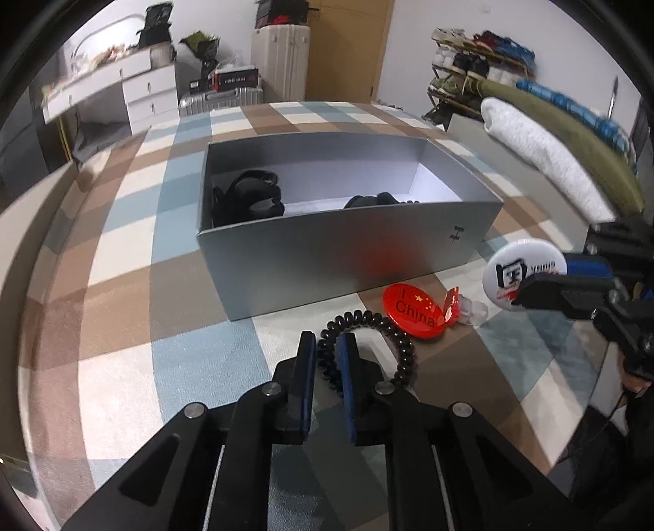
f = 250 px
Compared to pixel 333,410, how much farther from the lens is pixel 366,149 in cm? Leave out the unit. 7.0
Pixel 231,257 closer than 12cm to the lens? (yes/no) yes
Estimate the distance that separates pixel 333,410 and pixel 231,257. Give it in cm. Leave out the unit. 8.3
